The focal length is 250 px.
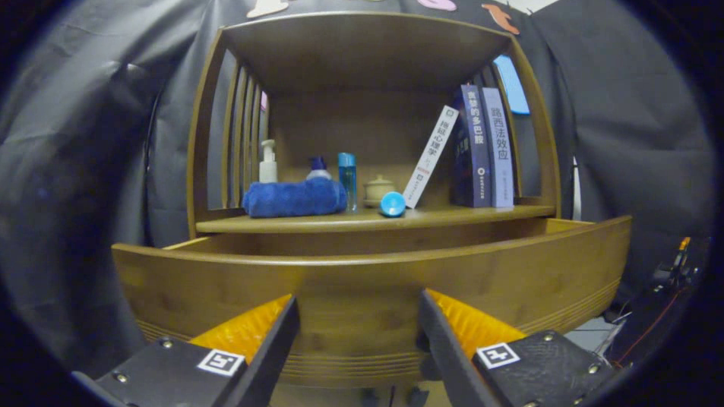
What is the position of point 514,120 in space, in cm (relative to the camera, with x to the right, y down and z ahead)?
(55.2, -34.3, 72.8)

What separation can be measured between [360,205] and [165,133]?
2.014 ft

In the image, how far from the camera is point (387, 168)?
2.111ft

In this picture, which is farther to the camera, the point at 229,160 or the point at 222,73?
the point at 222,73

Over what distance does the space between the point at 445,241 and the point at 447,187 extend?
0.985 feet

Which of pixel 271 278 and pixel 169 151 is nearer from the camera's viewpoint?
pixel 271 278

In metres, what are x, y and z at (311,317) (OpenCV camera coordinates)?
(-0.033, 0.087, 0.147)

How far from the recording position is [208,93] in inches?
11.29

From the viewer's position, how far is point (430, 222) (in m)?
0.303

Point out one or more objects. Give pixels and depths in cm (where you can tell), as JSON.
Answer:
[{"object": "slatted wooden hutch", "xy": [229, 134], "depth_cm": 38.3}, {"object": "blue tube", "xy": [347, 180]}, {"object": "folded blue towel", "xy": [293, 198], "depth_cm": 38.5}, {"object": "white pump bottle", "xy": [267, 162], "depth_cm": 53.4}, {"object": "countertop", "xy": [472, 214], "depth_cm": 32.2}, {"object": "small lidded jar", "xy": [379, 190]}]

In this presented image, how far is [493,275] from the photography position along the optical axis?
0.154 meters

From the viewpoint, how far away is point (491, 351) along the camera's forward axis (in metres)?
0.068

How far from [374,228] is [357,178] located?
35.8 cm

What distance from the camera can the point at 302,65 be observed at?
0.463m

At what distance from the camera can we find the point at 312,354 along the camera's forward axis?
14.8 centimetres

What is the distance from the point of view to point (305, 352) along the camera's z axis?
0.148 metres

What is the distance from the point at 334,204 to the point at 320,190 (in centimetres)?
3.8

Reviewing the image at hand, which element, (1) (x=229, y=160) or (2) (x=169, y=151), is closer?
(1) (x=229, y=160)
